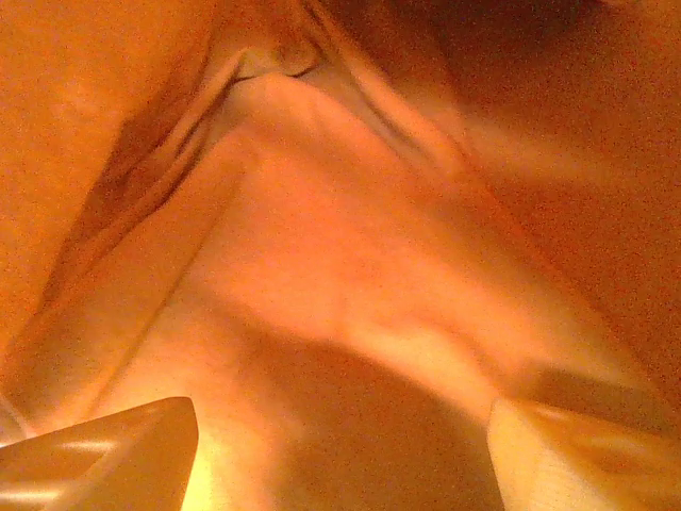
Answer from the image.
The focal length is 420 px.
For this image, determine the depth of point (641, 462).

Approximately 6.8 centimeters.

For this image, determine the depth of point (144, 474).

Approximately 7.1 centimeters.

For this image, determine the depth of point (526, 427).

Approximately 7.7 centimeters.

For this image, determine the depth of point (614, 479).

Approximately 6.0 centimeters.

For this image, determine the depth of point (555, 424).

Approximately 7.7 centimeters.

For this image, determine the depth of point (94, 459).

Approximately 7.1 centimeters.

